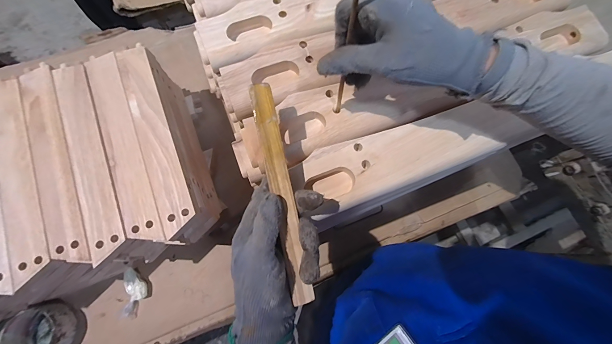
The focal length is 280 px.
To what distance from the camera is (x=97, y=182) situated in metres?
0.367

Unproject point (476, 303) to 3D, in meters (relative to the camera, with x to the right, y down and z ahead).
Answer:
(0.138, 0.107, 0.227)

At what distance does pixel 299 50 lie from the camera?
350 millimetres

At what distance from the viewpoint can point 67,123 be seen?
385 mm

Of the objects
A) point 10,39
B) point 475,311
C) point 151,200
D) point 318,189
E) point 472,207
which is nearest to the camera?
point 475,311

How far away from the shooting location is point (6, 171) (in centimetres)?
36.6

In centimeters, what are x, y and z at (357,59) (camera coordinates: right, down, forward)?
(4.4, -9.5, 23.7)

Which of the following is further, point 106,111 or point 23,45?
point 23,45

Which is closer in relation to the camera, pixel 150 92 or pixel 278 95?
pixel 278 95

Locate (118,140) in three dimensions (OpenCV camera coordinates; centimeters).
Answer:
(-25.6, -4.3, 38.3)

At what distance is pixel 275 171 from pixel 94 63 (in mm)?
357

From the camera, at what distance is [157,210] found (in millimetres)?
360

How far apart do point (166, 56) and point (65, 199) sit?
0.386 meters

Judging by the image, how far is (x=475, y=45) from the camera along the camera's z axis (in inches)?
8.48

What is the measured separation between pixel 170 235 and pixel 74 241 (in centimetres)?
11.4

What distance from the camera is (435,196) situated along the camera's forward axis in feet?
1.810

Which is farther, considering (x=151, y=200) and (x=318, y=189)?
(x=151, y=200)

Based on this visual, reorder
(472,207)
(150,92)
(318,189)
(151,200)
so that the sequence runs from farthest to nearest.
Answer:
(472,207)
(150,92)
(151,200)
(318,189)

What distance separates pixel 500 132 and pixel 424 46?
0.188 metres

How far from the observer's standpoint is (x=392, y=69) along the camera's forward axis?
0.743 feet

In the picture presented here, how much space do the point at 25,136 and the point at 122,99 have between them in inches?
5.14

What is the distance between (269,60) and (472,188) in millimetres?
463

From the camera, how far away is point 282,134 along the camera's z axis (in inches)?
13.47
